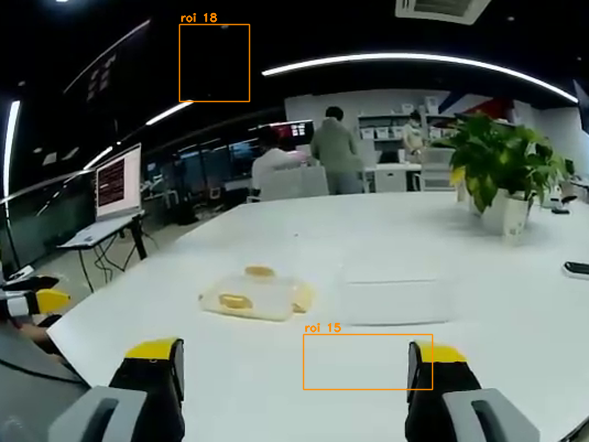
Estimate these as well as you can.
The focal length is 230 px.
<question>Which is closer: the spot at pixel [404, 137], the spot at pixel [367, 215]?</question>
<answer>the spot at pixel [367, 215]</answer>
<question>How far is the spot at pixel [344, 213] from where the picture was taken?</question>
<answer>84.8 centimetres</answer>
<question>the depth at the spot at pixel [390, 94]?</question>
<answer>496.2 centimetres</answer>
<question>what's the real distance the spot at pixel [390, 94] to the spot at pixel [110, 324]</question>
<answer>643.6 centimetres</answer>
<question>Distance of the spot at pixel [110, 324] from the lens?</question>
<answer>31.9 centimetres</answer>
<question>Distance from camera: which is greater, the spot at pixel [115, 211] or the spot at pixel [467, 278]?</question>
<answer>the spot at pixel [115, 211]</answer>
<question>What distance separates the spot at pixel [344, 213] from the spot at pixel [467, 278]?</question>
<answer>55.5 centimetres</answer>
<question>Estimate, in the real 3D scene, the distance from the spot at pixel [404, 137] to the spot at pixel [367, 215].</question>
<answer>407.2 centimetres</answer>
